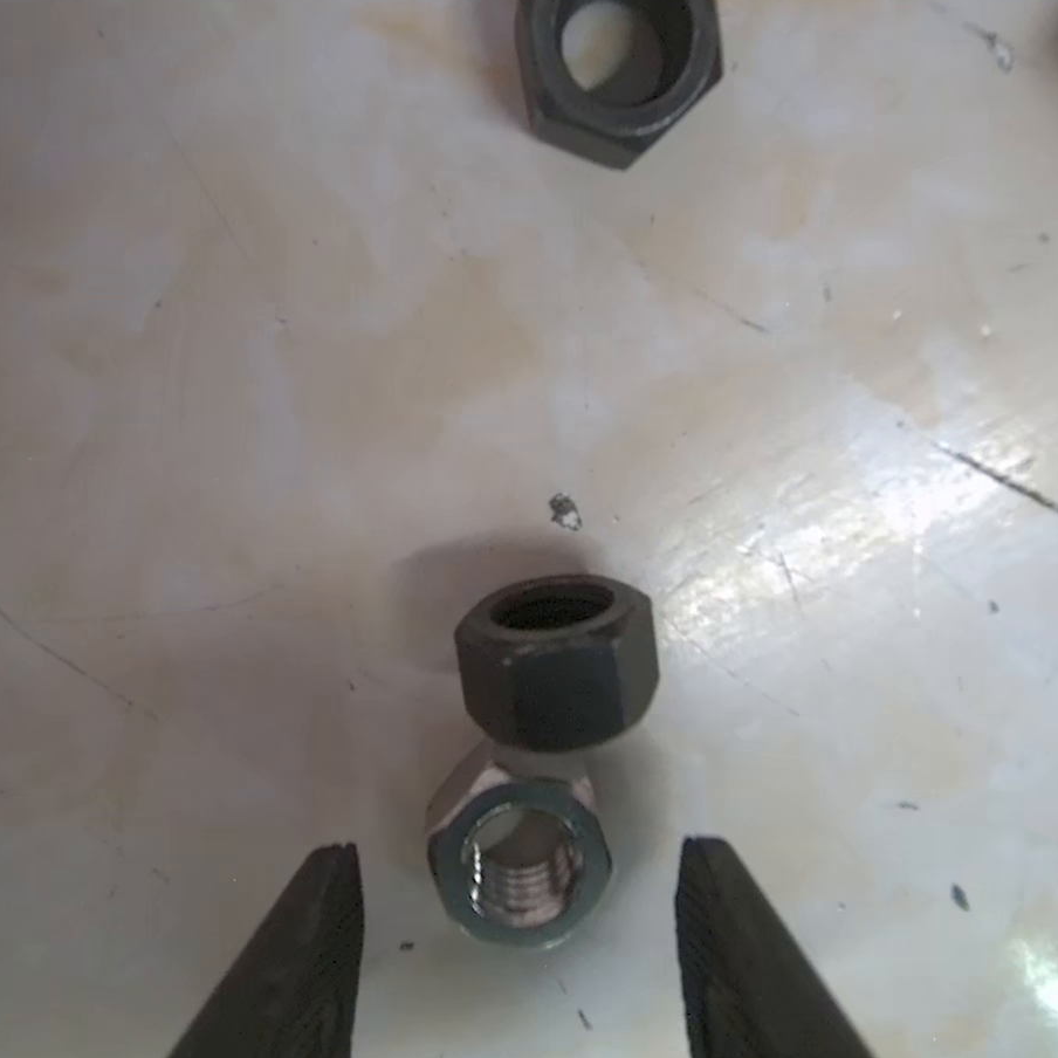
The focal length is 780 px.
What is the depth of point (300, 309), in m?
0.096
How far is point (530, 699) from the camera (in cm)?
8.3
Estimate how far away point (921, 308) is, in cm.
10.0
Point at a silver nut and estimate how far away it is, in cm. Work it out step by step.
Location: (519, 847)
Edges: (428, 822), (609, 879)
Size in pixels = √((609 − 428)² + (879 − 822)²) = 190 px
Actual size ≈ 2.3 cm
Depth = focal length × actual size ÷ size in pixels = 780 × 2.3 ÷ 190 = 9.4 cm
